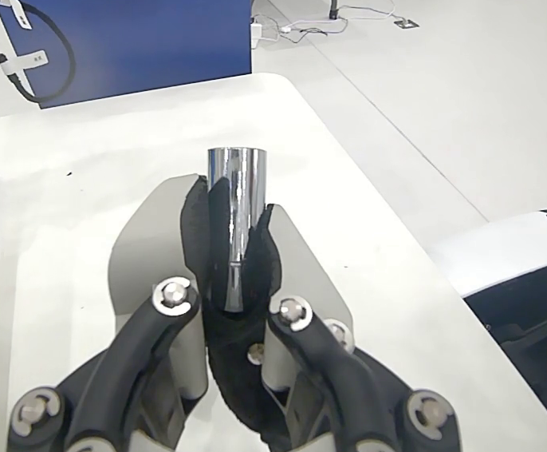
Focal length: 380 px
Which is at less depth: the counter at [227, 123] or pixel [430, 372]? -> Pixel [430, 372]
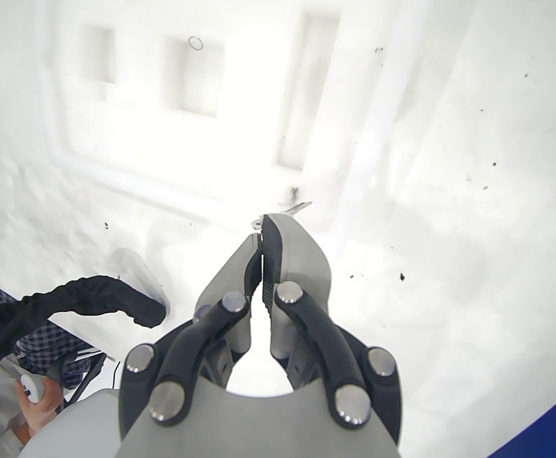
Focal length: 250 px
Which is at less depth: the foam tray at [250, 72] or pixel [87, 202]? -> The foam tray at [250, 72]
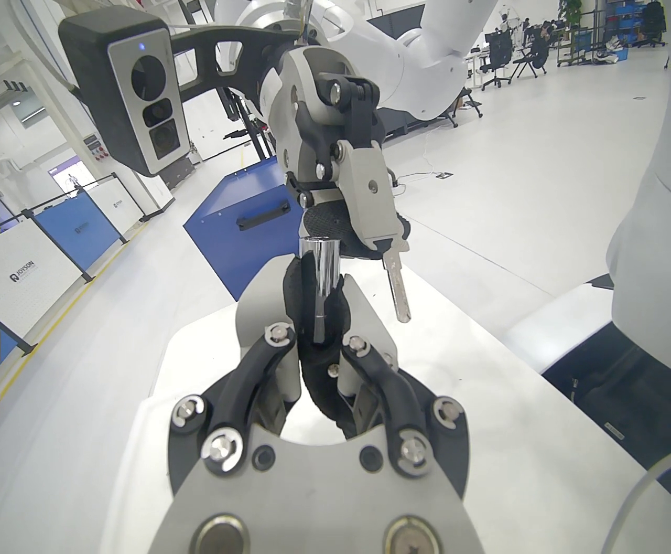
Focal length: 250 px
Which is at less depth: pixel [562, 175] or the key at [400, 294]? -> The key at [400, 294]
